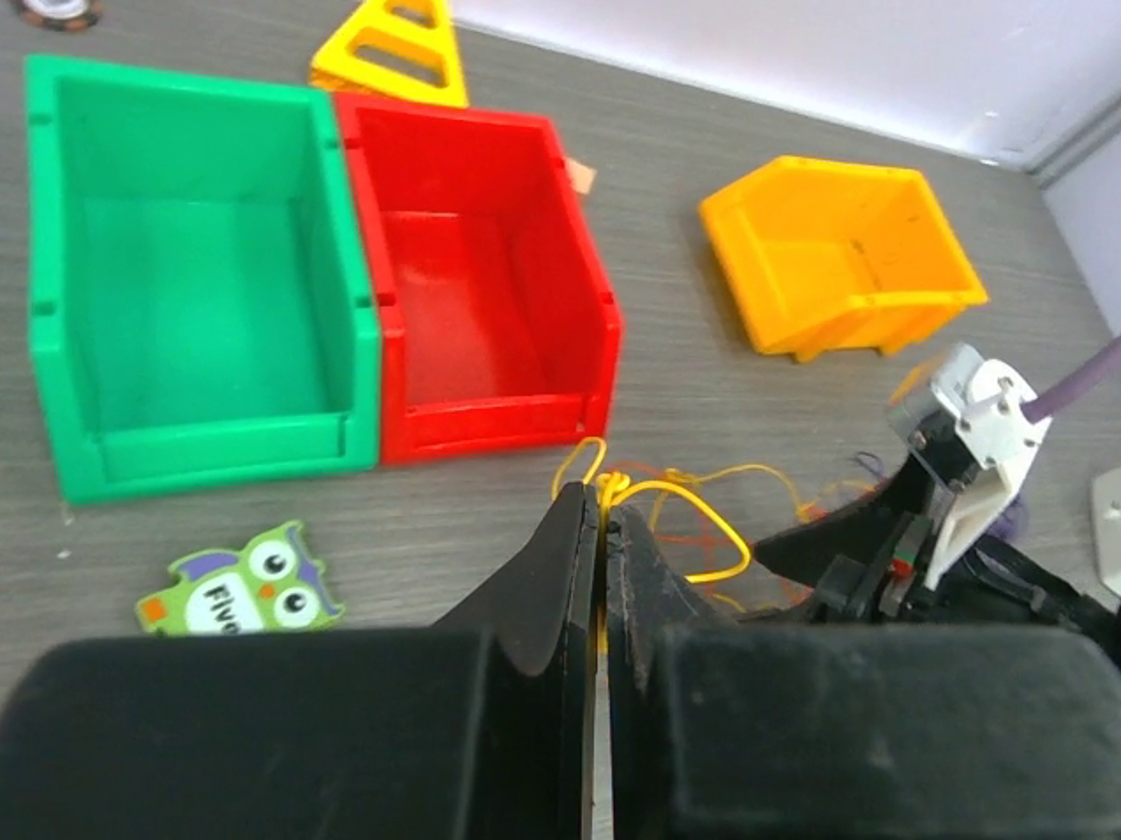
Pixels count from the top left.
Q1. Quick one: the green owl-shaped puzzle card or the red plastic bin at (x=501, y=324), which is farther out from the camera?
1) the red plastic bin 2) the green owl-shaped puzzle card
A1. 1)

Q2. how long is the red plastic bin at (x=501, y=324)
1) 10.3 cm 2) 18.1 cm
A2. 2)

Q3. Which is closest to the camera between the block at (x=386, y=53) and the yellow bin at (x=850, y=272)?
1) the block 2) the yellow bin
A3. 1)

